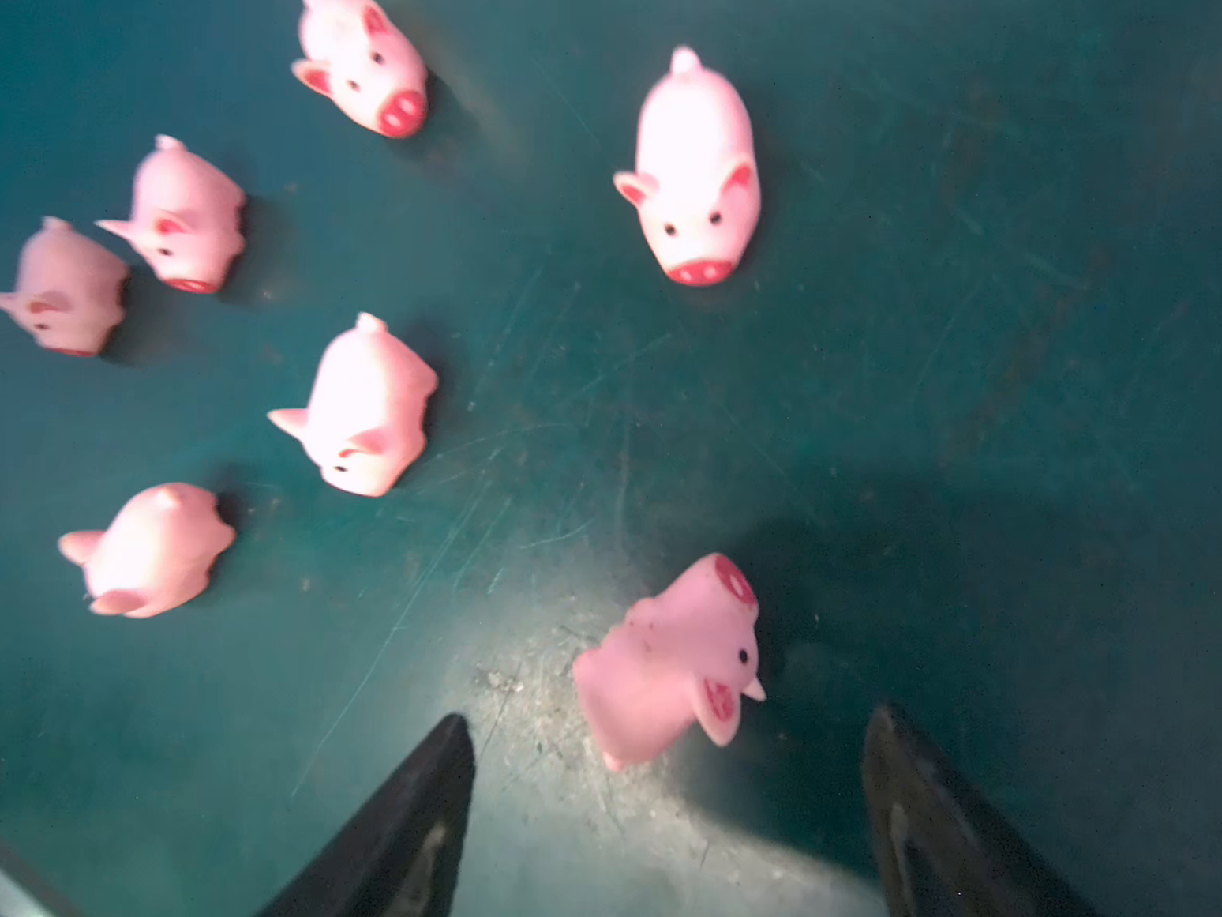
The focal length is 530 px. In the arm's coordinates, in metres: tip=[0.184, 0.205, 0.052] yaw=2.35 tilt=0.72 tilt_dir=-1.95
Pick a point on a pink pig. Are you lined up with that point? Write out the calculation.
Pink pig: at (670, 673)
Spot straight below the gripper: (672, 715)
Error right in the picture ≈ 0.000 m
Error up in the picture ≈ 0.008 m
Picture right, in the arm's axes = (cos(yaw), sin(yaw)) = (cos(2.35), sin(2.35)) = (-0.703, 0.711)
Picture up, in the arm's axes = (-sin(yaw), cos(yaw)) = (-0.711, -0.703)
Move = error right · picture right + error up · picture up = 0.000 · (-0.703, 0.711) + 0.008 · (-0.711, -0.703) = (-0.006, -0.006) m
Target = tip + move = (0.184, 0.205) + (-0.006, -0.006) = (0.178, 0.199) m
Length of the move = √((-0.006)² + (-0.006)²) = 0.008 m
Lined up (within 0.02 m)? 0.008 < 0.02, so yes
